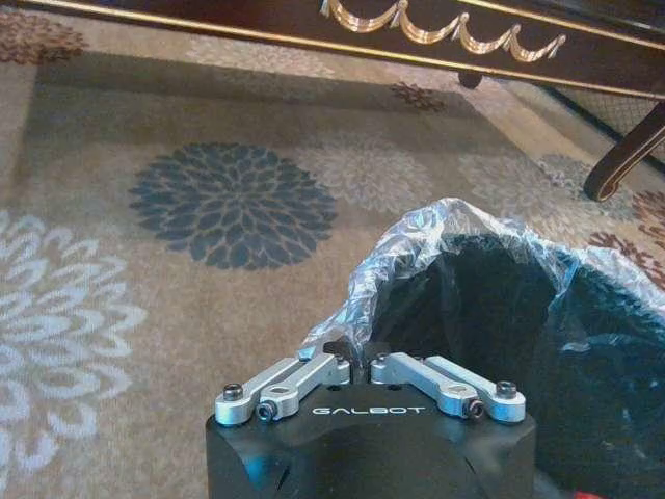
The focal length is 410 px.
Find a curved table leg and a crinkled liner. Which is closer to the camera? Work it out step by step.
Curved table leg: at (601, 184), depth ≈ 115.0 cm
Crinkled liner: at (589, 374), depth ≈ 26.2 cm
Comparison: 26.2 < 115.0
Answer: crinkled liner
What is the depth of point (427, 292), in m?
0.247
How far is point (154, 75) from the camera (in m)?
1.026
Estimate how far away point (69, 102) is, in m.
0.853
